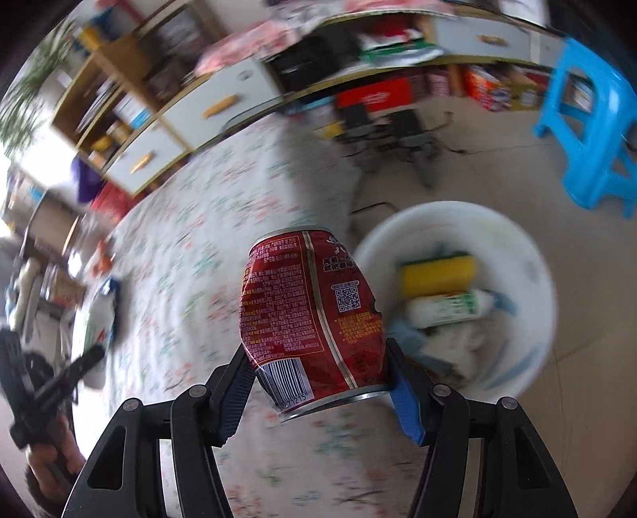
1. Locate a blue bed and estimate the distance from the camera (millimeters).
No blue bed in view, so I can't say.
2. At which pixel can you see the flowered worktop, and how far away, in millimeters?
[191, 255], 281 millimeters
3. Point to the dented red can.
[312, 318]
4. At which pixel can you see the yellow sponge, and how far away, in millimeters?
[437, 273], 249 millimeters
